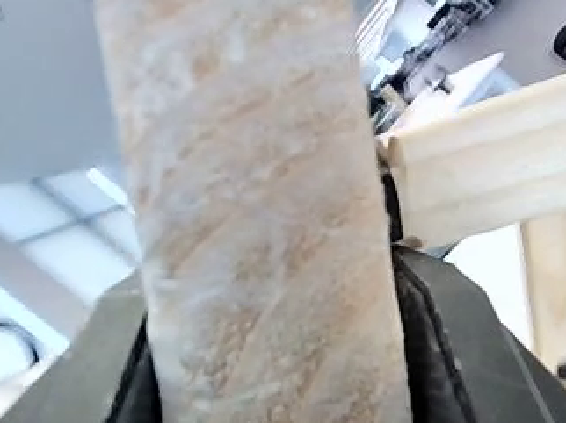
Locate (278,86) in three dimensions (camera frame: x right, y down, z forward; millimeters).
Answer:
(-1, -17, 72)

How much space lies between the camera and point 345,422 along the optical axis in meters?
0.063

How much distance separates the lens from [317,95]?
71 mm

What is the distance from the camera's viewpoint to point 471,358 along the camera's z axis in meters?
0.061

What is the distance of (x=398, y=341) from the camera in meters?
0.064

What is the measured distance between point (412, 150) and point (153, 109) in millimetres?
55

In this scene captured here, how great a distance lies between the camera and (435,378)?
6.2 centimetres

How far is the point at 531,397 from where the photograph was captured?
0.057 m

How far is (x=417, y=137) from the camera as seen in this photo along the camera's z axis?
10.5cm

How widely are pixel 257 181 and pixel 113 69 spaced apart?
24 millimetres

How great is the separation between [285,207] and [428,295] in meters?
0.023

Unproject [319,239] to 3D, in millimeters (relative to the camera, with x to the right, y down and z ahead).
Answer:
(4, 3, 65)

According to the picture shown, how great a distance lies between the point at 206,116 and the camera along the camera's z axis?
0.069 metres

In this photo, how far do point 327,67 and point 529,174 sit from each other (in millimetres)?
52

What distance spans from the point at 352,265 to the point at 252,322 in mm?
14

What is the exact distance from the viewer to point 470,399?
56mm

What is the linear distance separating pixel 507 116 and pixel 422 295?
0.170 feet

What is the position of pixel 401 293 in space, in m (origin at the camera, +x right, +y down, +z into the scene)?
(0.017, 0.012, 0.074)
